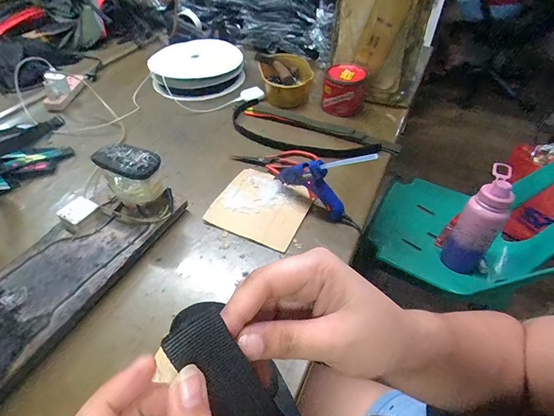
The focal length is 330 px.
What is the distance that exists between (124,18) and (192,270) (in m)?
1.077

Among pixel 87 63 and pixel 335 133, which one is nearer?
pixel 335 133

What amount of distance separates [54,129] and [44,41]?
0.489m

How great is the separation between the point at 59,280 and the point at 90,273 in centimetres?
4.1

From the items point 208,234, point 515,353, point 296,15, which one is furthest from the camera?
point 296,15

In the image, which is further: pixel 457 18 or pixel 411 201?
pixel 457 18

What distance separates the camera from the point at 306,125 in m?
0.748

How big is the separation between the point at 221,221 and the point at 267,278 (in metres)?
0.404

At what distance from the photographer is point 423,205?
3.318ft

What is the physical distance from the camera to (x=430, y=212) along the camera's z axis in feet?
3.290

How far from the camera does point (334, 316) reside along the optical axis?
170 millimetres

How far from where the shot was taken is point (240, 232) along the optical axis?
54.5cm

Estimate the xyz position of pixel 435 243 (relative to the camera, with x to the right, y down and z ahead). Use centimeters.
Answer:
(45.0, 10.2, 92.8)

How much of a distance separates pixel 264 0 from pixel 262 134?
498mm

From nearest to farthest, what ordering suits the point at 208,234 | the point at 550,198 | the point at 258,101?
the point at 208,234
the point at 258,101
the point at 550,198

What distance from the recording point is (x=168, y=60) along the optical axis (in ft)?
2.931

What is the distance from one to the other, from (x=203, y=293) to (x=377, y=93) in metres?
0.644

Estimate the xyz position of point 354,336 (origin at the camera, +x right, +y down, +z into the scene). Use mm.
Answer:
(40, 66, 168)

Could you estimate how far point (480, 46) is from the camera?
7.292 feet

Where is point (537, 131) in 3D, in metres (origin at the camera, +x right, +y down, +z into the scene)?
(1.397, -0.412, 1.750)

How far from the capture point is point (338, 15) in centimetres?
79.2

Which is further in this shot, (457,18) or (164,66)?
(457,18)

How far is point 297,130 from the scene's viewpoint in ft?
2.477
